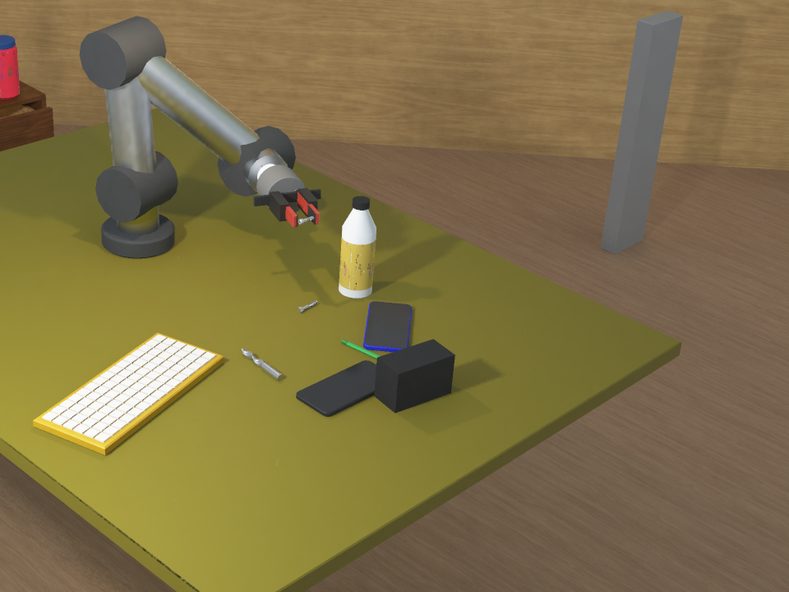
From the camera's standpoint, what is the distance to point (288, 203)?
232.3cm

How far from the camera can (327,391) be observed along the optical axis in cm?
210.9

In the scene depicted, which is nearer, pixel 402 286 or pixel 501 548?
pixel 402 286

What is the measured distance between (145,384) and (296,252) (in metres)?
0.535

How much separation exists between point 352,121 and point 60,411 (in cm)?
331.3

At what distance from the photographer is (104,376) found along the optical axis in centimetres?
208.7

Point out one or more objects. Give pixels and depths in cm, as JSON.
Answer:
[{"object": "block", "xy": [413, 375], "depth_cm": 207.4}, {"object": "phone", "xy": [387, 326], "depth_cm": 229.6}]

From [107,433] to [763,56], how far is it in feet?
12.315

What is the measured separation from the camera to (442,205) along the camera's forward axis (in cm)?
479.2

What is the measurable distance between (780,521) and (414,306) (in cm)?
143.0

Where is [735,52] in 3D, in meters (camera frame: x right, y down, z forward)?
(1.269, -0.906, 5.066)

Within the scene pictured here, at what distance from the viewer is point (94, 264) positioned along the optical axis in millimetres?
2430

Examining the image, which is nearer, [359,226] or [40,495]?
[359,226]

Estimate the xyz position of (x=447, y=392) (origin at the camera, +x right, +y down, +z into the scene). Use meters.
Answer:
(0.083, 0.152, 2.140)

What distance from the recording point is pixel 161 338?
7.201ft

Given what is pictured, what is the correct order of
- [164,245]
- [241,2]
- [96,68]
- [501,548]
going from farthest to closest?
[241,2] → [501,548] → [164,245] → [96,68]

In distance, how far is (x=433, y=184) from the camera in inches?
194.70

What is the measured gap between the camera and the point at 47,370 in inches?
83.47
